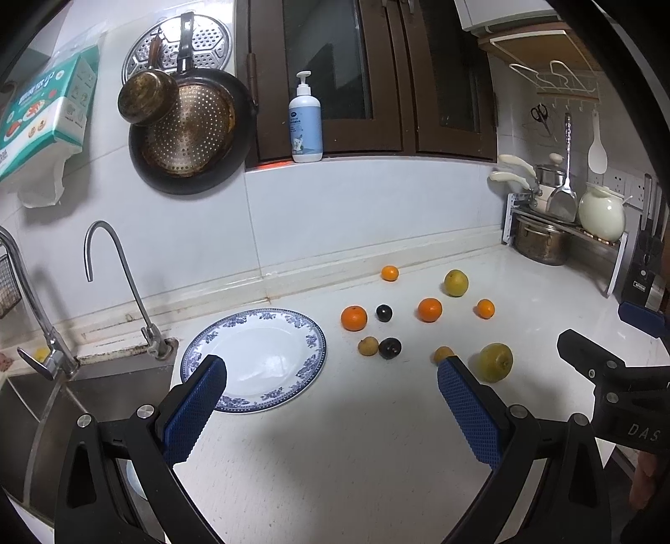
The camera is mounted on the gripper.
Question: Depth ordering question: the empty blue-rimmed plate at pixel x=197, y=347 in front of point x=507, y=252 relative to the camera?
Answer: yes

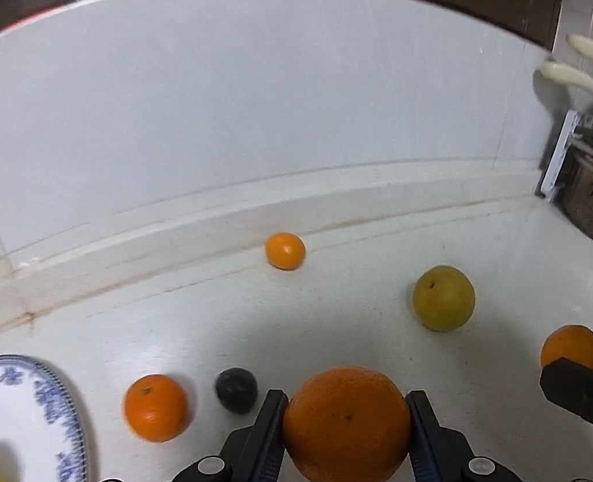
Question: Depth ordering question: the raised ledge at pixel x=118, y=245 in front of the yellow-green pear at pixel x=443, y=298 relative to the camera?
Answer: no

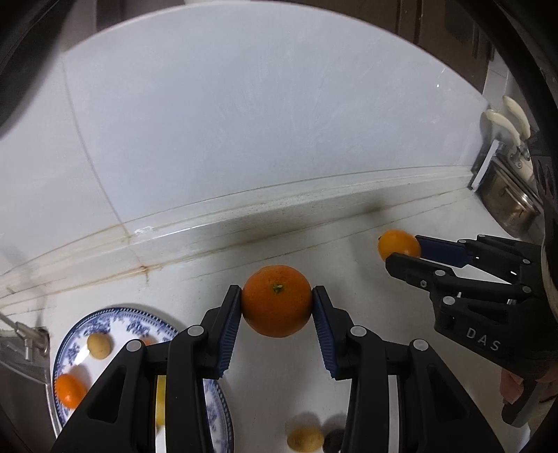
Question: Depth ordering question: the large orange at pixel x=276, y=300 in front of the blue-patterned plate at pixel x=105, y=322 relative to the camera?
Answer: yes

